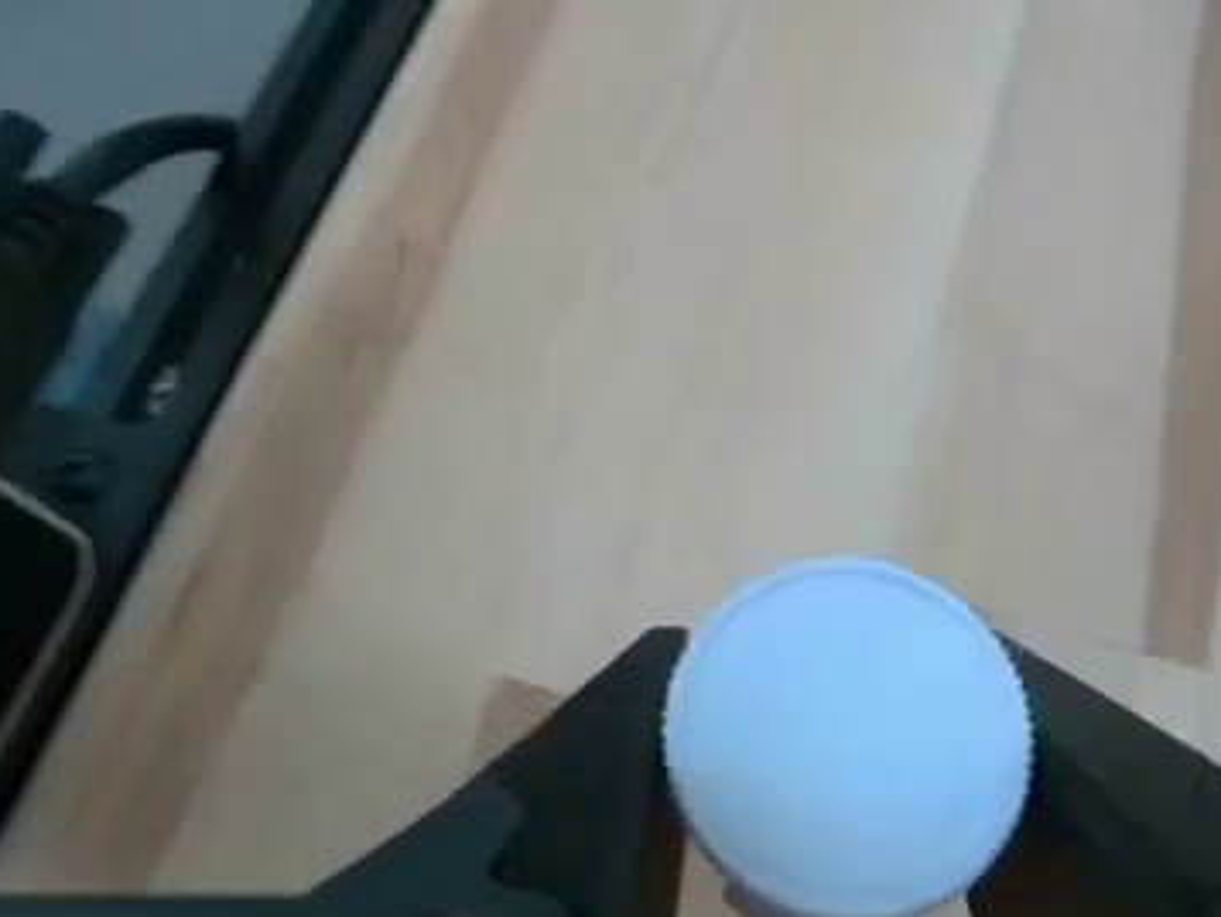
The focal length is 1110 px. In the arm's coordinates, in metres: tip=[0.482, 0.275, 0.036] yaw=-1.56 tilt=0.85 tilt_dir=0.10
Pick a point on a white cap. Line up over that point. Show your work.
White cap: pixel (846, 737)
Going straight down, the gripper lands at: (818, 677)
Gap right in the picture ≈ 0.002 m
Gap up in the picture ≈ -0.013 m
Picture right, in the arm's axes = (cos(yaw), sin(yaw)) = (cos(-1.56), sin(-1.56)) = (0.011, -1.000)
Picture up, in the arm's axes = (-sin(yaw), cos(yaw)) = (1.000, 0.011)
Move = gap right * picture right + gap up * picture up = 0.002 * (0.011, -1.000) + (-0.013) * (1.000, 0.011) = (-0.013, -0.002) m
New position = tip + move = (0.482, 0.275) + (-0.013, -0.002) = (0.469, 0.273) m
Length of the move = sqrt((-0.013)^2 + (-0.002)^2) = 0.013 m
Lined up before moving (within 0.02 m)? 0.013 < 0.02, so yes
